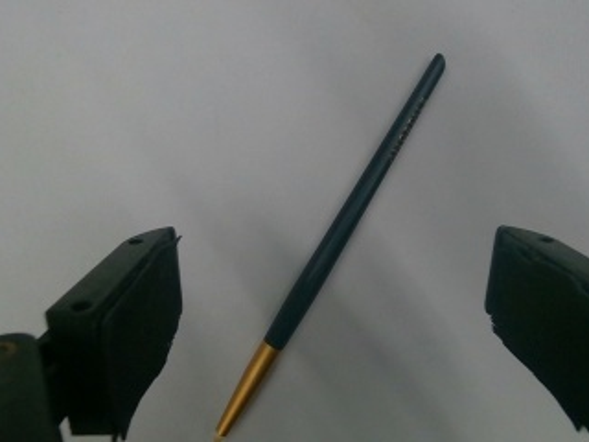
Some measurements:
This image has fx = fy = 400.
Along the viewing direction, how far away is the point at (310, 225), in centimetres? About 13.6 centimetres.
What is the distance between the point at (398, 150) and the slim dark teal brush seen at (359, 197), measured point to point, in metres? It's about 0.021 metres.
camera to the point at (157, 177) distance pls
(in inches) Somewhere near 5.3 inches.
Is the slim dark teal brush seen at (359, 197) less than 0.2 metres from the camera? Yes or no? yes
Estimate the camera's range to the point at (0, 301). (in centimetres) Roughly 13.5 centimetres from the viewpoint.
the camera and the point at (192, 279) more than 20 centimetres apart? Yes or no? no
